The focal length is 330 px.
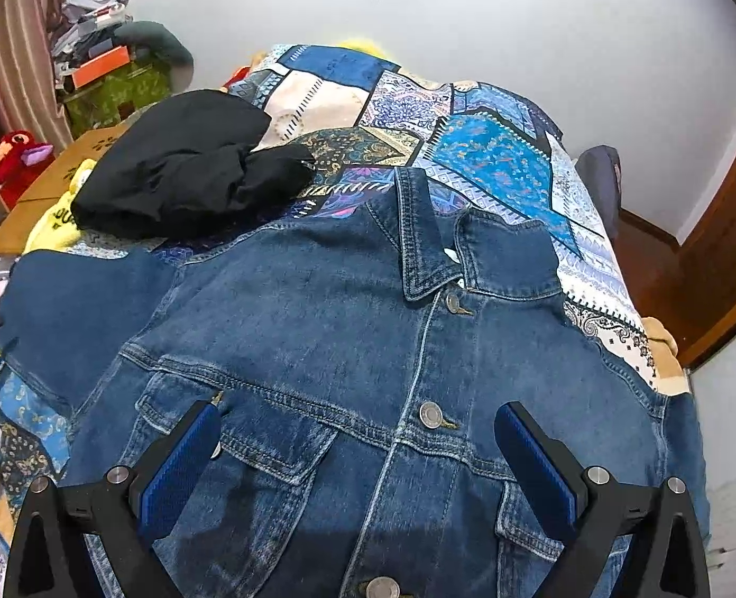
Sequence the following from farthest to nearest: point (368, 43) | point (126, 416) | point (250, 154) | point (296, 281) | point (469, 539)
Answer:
point (368, 43) → point (250, 154) → point (296, 281) → point (126, 416) → point (469, 539)

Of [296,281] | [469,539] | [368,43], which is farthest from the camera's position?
[368,43]

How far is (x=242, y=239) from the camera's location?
0.279 metres

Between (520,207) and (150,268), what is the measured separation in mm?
441

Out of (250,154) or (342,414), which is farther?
(250,154)

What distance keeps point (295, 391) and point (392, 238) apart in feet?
0.455

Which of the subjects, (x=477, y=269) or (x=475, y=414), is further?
(x=477, y=269)

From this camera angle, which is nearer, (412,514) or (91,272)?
(412,514)

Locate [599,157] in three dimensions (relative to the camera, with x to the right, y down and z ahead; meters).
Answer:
(1.051, -0.651, 1.099)

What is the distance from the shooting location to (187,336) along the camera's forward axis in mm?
204

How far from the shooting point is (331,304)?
0.228 metres

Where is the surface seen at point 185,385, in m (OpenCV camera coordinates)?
(-0.110, 0.051, 0.169)

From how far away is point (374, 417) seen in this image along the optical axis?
0.537ft

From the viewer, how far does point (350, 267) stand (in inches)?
9.77

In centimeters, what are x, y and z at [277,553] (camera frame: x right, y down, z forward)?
(-4.0, 11.4, 10.9)

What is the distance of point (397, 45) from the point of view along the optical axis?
1069 millimetres

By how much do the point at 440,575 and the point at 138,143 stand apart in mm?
502

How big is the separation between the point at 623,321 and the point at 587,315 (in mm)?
63

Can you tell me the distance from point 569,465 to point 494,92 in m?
0.762

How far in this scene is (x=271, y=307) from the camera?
0.222m

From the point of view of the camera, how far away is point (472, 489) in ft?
0.477

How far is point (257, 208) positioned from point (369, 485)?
0.885 feet

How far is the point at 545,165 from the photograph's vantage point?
498 millimetres
